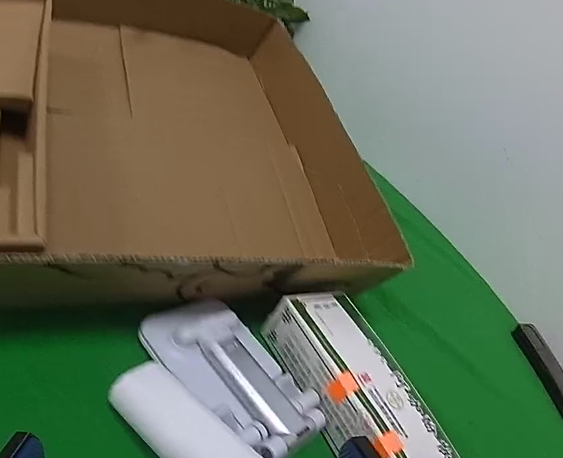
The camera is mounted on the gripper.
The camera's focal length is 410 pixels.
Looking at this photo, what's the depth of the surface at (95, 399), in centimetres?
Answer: approx. 17.2 cm
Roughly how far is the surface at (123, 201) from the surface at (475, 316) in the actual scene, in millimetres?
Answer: approx. 436 mm
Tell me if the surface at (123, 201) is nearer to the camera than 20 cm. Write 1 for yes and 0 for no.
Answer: 0
